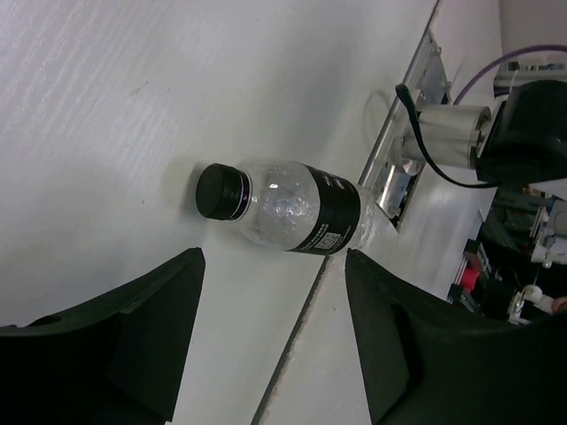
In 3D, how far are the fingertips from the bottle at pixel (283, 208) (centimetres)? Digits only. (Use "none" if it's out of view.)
7.1
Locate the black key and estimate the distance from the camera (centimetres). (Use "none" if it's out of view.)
none
